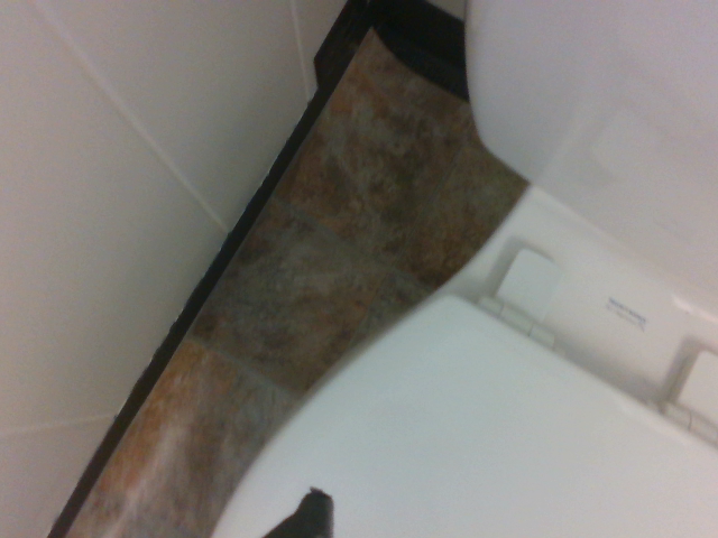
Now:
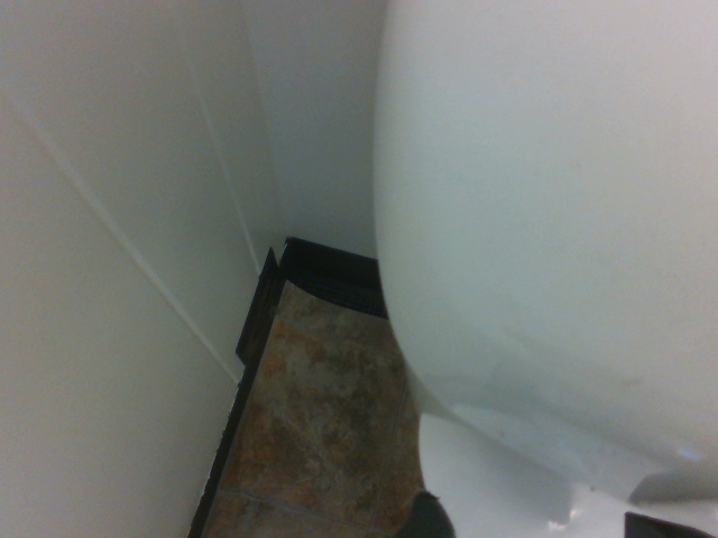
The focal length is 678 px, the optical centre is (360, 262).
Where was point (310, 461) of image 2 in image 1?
[353, 199]
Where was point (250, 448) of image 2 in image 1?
[305, 175]
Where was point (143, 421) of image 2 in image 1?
[231, 62]
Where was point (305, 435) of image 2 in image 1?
[355, 177]
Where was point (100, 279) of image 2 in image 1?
out of view
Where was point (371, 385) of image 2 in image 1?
[424, 150]
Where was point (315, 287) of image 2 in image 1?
[395, 48]
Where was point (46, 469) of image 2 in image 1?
[158, 31]
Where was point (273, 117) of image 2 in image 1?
out of view
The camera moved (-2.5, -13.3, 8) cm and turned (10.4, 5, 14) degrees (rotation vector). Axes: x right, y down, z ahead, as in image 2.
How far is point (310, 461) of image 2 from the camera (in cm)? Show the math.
Same point in image 1: (353, 199)
Lens distortion: small
Without the rotation = (353, 199) rotated by (-10.4, -5, -14) degrees = (294, 332)
Parallax in y = 332 - 461 = -129 px
Pixels from centre = 332 - 262 = 70 px
Depth = (focal length × move down - pixels from centre × move ahead) / parallax = (678 × (-13.3) - 70 × 8) / (-129) = (-9017.4 - 560) / (-129) = -9577.4 / (-129) = 74.2 cm
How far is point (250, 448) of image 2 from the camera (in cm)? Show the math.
Same point in image 1: (305, 175)
Lens distortion: small
Without the rotation = (305, 175) rotated by (-10.4, -5, -14) degrees = (241, 320)
Parallax in y = 320 - 448 = -128 px
Pixels from centre = 320 - 262 = 58 px
Depth = (focal length × move down - pixels from centre × move ahead) / parallax = (678 × (-13.3) - 58 × 8) / (-128) = (-9017.4 - 464) / (-128) = -9481.4 / (-128) = 74.1 cm
